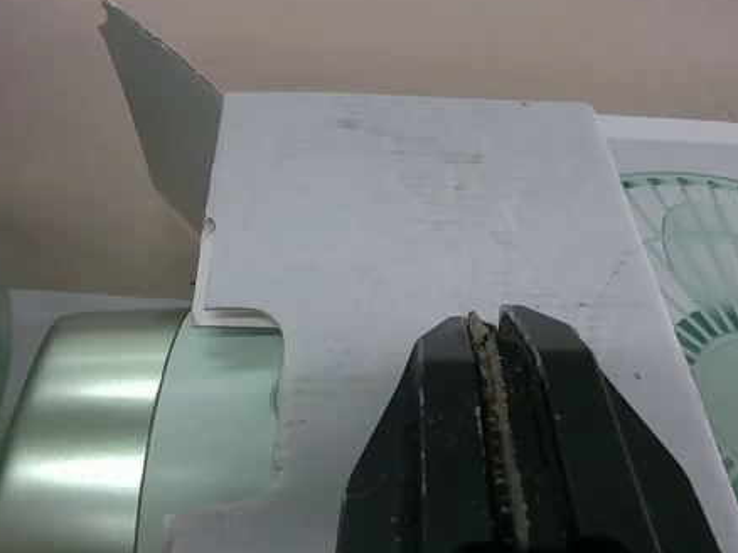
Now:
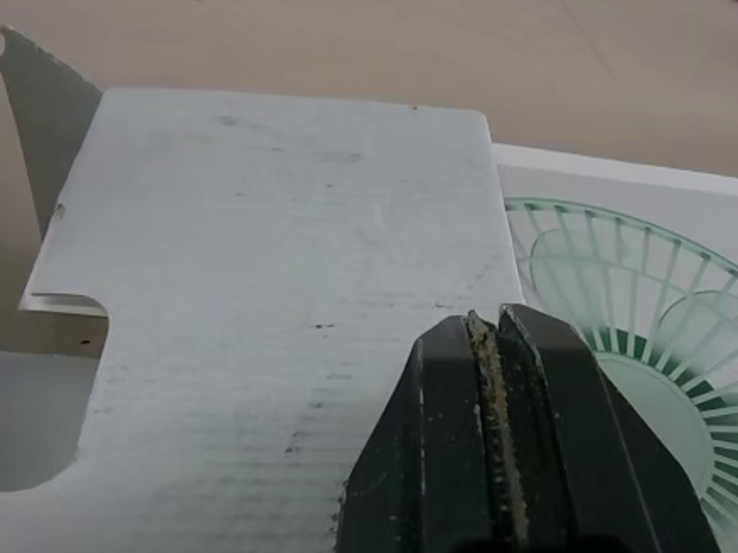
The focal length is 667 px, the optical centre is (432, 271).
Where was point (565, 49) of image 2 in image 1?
[617, 0]
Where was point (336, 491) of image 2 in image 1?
hidden
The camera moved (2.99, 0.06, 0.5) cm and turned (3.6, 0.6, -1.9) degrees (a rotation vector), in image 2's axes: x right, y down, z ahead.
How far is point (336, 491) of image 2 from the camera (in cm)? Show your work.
Match in image 1: hidden, so can't triangulate
Depth by eye ≈ 8.8 cm
